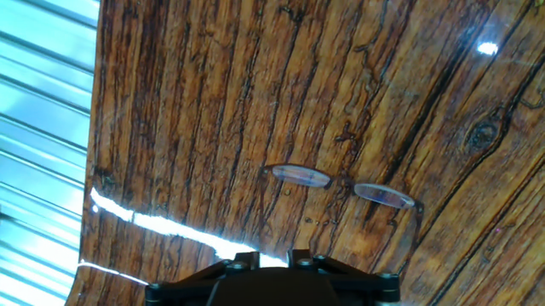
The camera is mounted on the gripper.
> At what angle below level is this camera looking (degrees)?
about 65°
